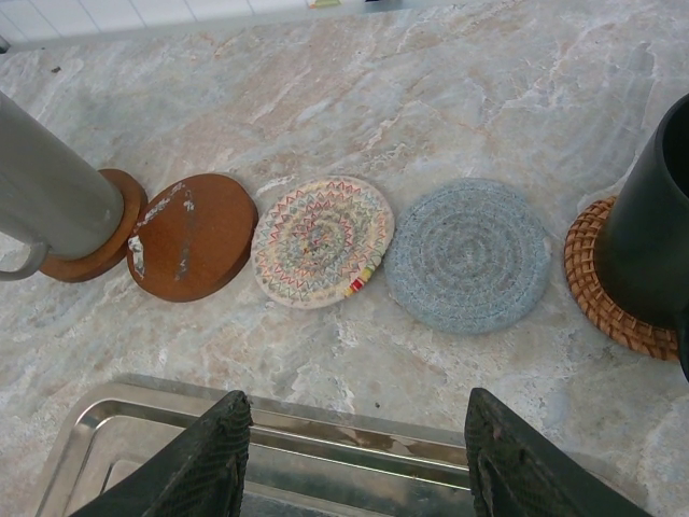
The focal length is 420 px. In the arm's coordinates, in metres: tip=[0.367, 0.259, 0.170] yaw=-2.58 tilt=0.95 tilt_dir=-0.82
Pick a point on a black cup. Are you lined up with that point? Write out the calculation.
Black cup: pixel (642, 242)
Spot straight below the gripper: (426, 447)
Gap right in the picture ≈ 0.108 m
Gap up in the picture ≈ 0.080 m
Picture right, in the arm's axes = (cos(yaw), sin(yaw)) = (cos(-2.58), sin(-2.58)) = (-0.846, -0.533)
Picture up, in the arm's axes = (-sin(yaw), cos(yaw)) = (0.533, -0.846)
Move = gap right · picture right + gap up · picture up = 0.108 · (-0.846, -0.533) + 0.080 · (0.533, -0.846) = (-0.049, -0.125) m
Target = tip + move = (0.367, 0.259) + (-0.049, -0.125) = (0.318, 0.134) m
Length of the move = √((-0.049)² + (-0.125)²) = 0.134 m
Lined up (within 0.02 m)? 0.134 ≥ 0.02, so no
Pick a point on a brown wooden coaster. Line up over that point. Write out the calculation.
Brown wooden coaster: pixel (190, 241)
Spot straight below the gripper: (426, 447)
Gap right in the picture ≈ -0.168 m
Gap up in the picture ≈ 0.146 m
Picture right, in the arm's axes = (cos(yaw), sin(yaw)) = (cos(-2.58), sin(-2.58)) = (-0.846, -0.533)
Picture up, in the arm's axes = (-sin(yaw), cos(yaw)) = (0.533, -0.846)
Move = gap right · picture right + gap up · picture up = -0.168 · (-0.846, -0.533) + 0.146 · (0.533, -0.846) = (0.220, -0.034) m
Target = tip + move = (0.367, 0.259) + (0.220, -0.034) = (0.587, 0.225) m
Length of the move = √(0.220² + (-0.034)²) = 0.223 m
Lined up before moving (within 0.02 m)? 0.223 ≥ 0.02, so no
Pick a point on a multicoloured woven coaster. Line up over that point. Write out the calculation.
Multicoloured woven coaster: pixel (319, 245)
Spot straight below the gripper: (426, 447)
Gap right in the picture ≈ -0.066 m
Gap up in the picture ≈ 0.132 m
Picture right, in the arm's axes = (cos(yaw), sin(yaw)) = (cos(-2.58), sin(-2.58)) = (-0.846, -0.533)
Picture up, in the arm's axes = (-sin(yaw), cos(yaw)) = (0.533, -0.846)
Move = gap right · picture right + gap up · picture up = -0.066 · (-0.846, -0.533) + 0.132 · (0.533, -0.846) = (0.126, -0.076) m
Target = tip + move = (0.367, 0.259) + (0.126, -0.076) = (0.493, 0.183) m
Length of the move = √(0.126² + (-0.076)²) = 0.147 m
Lined up before moving (within 0.02 m)? 0.147 ≥ 0.02, so no
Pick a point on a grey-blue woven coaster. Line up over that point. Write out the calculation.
Grey-blue woven coaster: pixel (467, 259)
Spot straight below the gripper: (426, 447)
Gap right in the picture ≈ 0.034 m
Gap up in the picture ≈ 0.110 m
Picture right, in the arm's axes = (cos(yaw), sin(yaw)) = (cos(-2.58), sin(-2.58)) = (-0.846, -0.533)
Picture up, in the arm's axes = (-sin(yaw), cos(yaw)) = (0.533, -0.846)
Move = gap right · picture right + gap up · picture up = 0.034 · (-0.846, -0.533) + 0.110 · (0.533, -0.846) = (0.030, -0.111) m
Target = tip + move = (0.367, 0.259) + (0.030, -0.111) = (0.397, 0.148) m
Length of the move = √(0.030² + (-0.111)²) = 0.115 m
Lined up before moving (within 0.02 m)? 0.115 ≥ 0.02, so no
